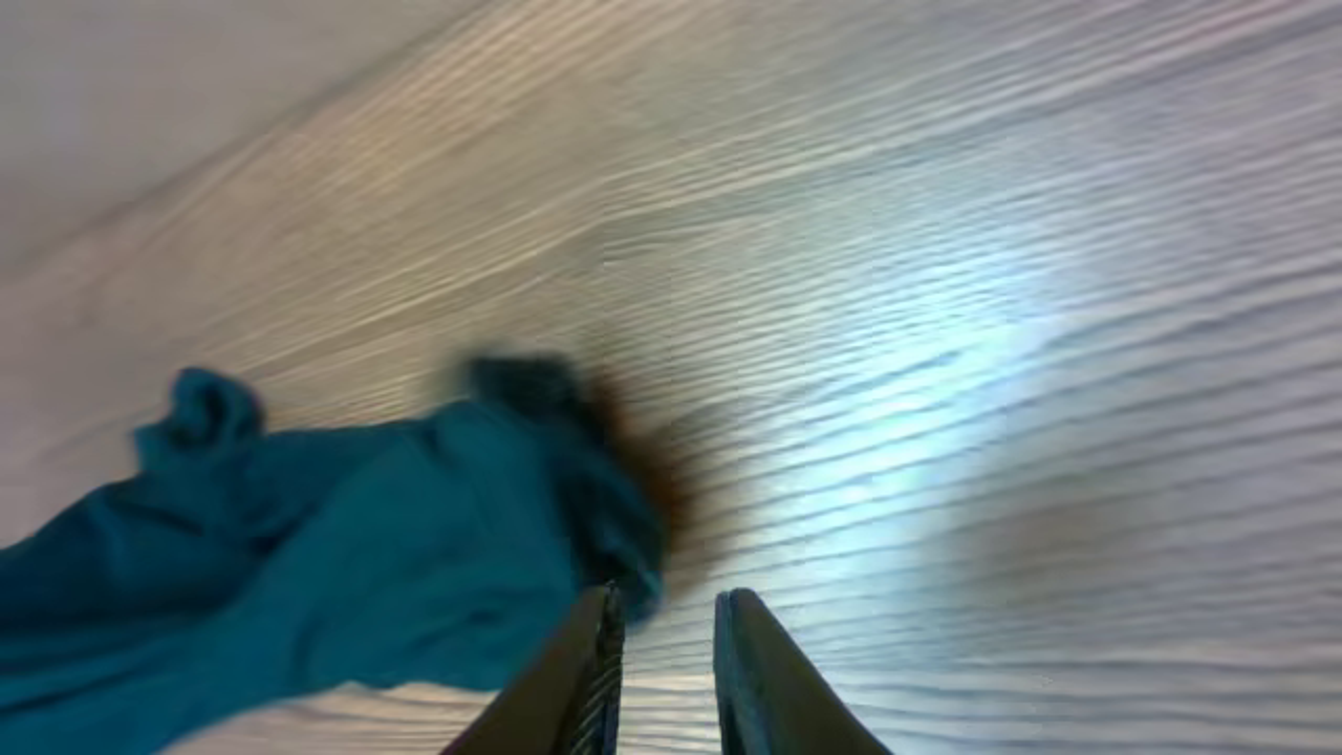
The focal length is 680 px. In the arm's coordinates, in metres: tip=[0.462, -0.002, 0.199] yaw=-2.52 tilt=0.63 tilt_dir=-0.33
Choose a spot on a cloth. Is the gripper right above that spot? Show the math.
Cloth: at (315, 567)
Spot straight below the gripper: (861, 491)
Gap right in the image ≈ -0.280 m
Gap up in the image ≈ -0.049 m
Image right, in the arm's axes = (cos(yaw), sin(yaw)) = (cos(-2.52), sin(-2.52)) = (-0.813, -0.582)
Image up, in the arm's axes = (-sin(yaw), cos(yaw)) = (0.582, -0.813)
Move = gap right × image right + gap up × image up = -0.280 × (-0.813, -0.582) + (-0.049) × (0.582, -0.813) = (0.199, 0.203) m
New position = tip + move = (0.462, -0.002) + (0.199, 0.203) = (0.661, 0.201) m
Distance to move = √(0.199² + 0.203²) = 0.284 m
Lined up (within 0.02 m)? 0.284 ≥ 0.02, so no
